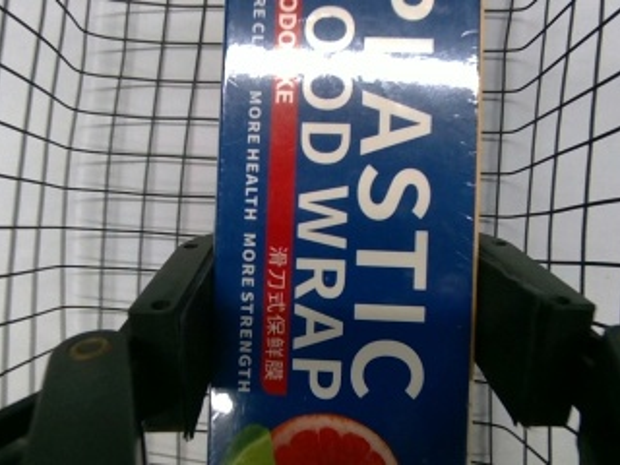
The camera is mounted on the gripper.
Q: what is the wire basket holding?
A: a box of plastic food wrap
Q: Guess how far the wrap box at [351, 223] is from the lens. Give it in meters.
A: Roughly 0.072 m.
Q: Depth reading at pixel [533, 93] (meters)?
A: About 0.136 m from the camera.
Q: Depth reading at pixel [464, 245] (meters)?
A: About 0.071 m.
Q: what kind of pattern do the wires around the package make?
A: the thin dark wires cross to make a grid.
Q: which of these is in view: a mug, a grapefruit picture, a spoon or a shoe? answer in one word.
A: grapefruit
